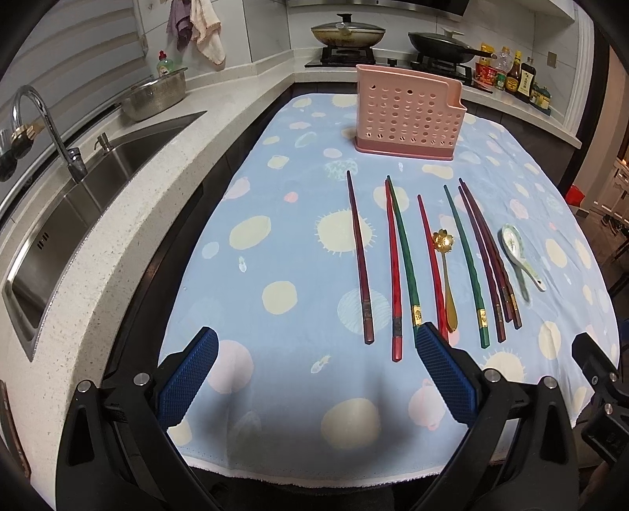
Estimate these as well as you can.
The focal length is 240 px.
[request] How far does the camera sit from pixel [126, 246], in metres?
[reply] Roughly 0.192 metres from the viewpoint.
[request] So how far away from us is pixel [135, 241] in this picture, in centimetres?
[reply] It's 20.5 centimetres away.
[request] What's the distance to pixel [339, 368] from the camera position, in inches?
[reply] Looks like 7.1 inches.
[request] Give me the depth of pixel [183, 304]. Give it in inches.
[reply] 8.8 inches.
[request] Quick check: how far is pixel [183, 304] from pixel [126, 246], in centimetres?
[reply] About 8.8 centimetres.
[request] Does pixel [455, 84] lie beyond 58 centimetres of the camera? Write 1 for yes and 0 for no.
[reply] 0
